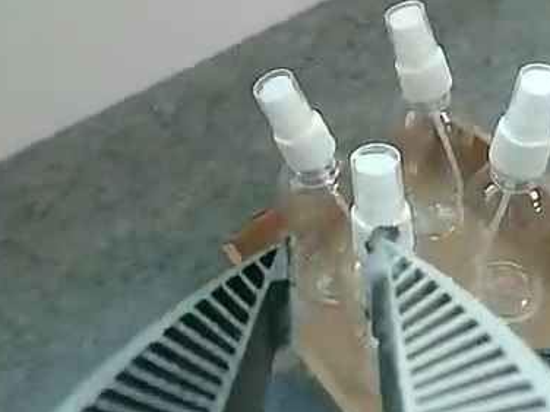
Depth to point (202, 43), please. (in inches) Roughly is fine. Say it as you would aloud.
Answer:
Twenty inches.
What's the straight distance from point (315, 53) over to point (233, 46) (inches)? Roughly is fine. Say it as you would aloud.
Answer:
Three inches.
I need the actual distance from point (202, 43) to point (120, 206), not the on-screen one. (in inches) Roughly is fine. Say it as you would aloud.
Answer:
Six inches.
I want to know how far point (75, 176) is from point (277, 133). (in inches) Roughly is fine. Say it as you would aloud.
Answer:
Nine inches.
